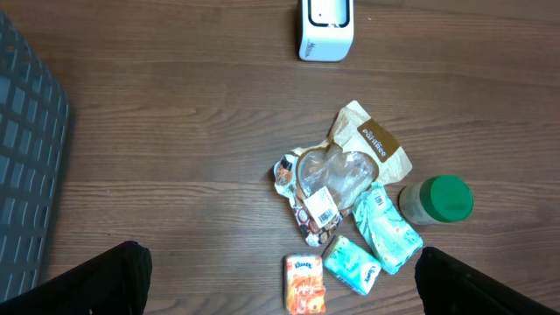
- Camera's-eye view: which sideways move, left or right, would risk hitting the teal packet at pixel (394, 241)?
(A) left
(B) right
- (B)
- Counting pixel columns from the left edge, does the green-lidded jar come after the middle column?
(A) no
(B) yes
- (B)
